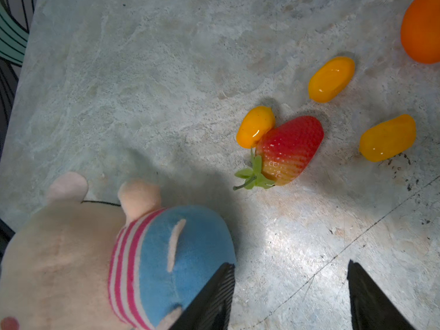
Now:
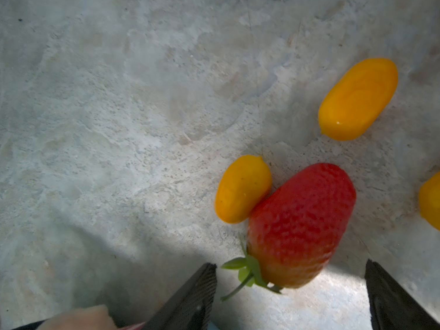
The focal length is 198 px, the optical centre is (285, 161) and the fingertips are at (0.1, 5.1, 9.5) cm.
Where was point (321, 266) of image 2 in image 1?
[297, 175]
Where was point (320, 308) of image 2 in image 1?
[294, 216]
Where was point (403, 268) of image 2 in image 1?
[349, 191]
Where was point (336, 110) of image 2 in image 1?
[317, 84]
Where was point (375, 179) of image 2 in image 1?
[339, 132]
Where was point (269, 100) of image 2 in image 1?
[280, 76]
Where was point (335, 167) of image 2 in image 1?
[314, 118]
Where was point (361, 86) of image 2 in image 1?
[332, 70]
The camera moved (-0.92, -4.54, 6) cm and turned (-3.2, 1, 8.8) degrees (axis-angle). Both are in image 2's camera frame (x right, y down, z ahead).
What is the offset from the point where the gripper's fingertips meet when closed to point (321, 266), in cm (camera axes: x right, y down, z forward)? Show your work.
Same point in image 1: (297, 175)
Lens distortion: small
Corrected for the turn = (297, 175) rotated by (3.2, -1, -8.8) degrees = (295, 162)
Shift in y = 162 - 266 = -104 px
Pixels from centre = 162 - 161 = 1 px
Depth = (focal length * move down - pixels from centre * move ahead) / shift = (198 * (-4.54) - 1 * 6) / (-104) = (-898.92 - 6) / (-104) = -904.92 / (-104) = 8.7 cm
Right of the camera ~ 1.6 cm
Down from the camera ~ 4.3 cm
Offset = (right, down, depth) - fingertips = (1.6, 4.3, 8.7) - (0.1, 5.1, 9.5) = (1.5, -0.8, -0.8) cm
Is that point where the fingertips would close? maybe
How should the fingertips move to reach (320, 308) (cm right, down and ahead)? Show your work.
Same point in image 1: (294, 216)
Lens distortion: small
Corrected for the turn = (294, 216) rotated by (3.2, -1, -8.8) degrees = (298, 203)
Shift in y = 203 - 308 = -105 px
Pixels from centre = 203 - 161 = 42 px
Depth = (focal length * move down - pixels from centre * move ahead) / shift = (198 * (-4.54) - 42 * 6) / (-105) = (-898.92 - 252) / (-105) = -1150.92 / (-105) = 11.0 cm
Right of the camera ~ 1.9 cm
Down from the camera ~ 7.6 cm
Offset = (right, down, depth) - fingertips = (1.9, 7.6, 11.0) - (0.1, 5.1, 9.5) = (1.8, 2.5, 1.5) cm
Is that point where the fingertips would close? no
